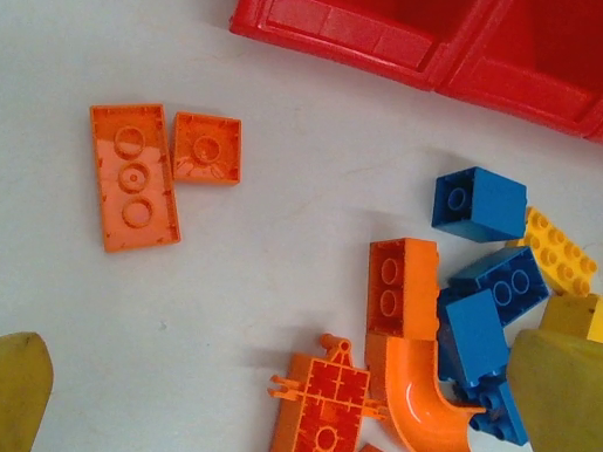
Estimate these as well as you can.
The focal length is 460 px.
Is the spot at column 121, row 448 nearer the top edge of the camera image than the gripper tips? No
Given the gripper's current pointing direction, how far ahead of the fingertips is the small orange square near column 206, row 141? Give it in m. Approximately 0.138 m
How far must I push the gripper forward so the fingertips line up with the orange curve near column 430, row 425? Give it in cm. Approximately 8.7 cm
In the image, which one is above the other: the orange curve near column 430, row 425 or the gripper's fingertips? The gripper's fingertips
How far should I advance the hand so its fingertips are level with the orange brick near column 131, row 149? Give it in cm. Approximately 12.3 cm
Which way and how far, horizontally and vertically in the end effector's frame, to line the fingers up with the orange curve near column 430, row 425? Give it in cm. 7.8 cm to the right / 13.8 cm down
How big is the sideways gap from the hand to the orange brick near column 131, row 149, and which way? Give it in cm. 6.5 cm to the left
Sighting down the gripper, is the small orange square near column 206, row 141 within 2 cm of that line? No
